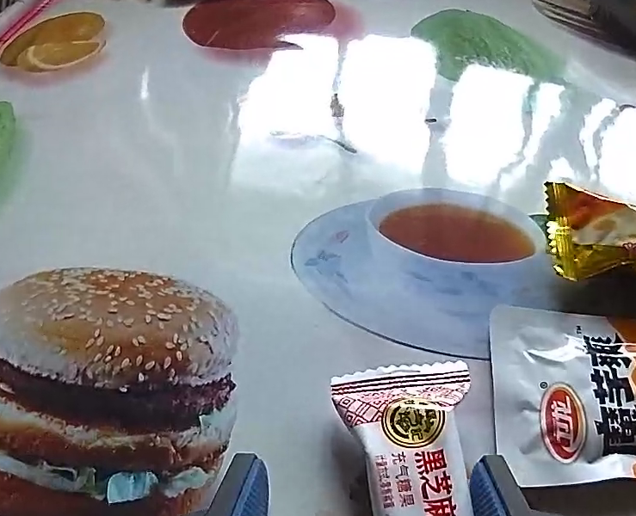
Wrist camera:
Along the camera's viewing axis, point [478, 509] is 97 mm out.
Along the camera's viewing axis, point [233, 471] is 107 mm out.
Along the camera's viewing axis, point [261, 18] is 264 mm out.
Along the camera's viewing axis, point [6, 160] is 194 mm out.
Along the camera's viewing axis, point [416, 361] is 140 mm out.
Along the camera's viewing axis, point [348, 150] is 194 mm out.
